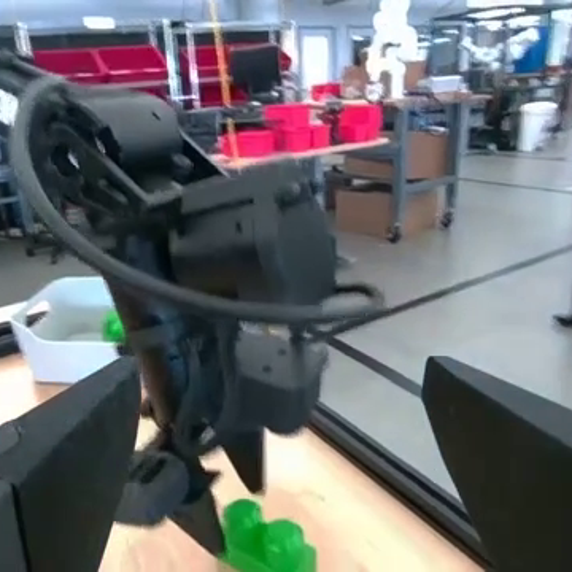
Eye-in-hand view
Input: how far ahead along the gripper direction is the green block at [267, 547]
Use millimeters. Just the number.
Output: 145
Input: Find how much the green block at [267, 547] is above or below the end effector axis, per the wrist camera. Use millimeters. Just the number. Count up as positive.
Output: -207
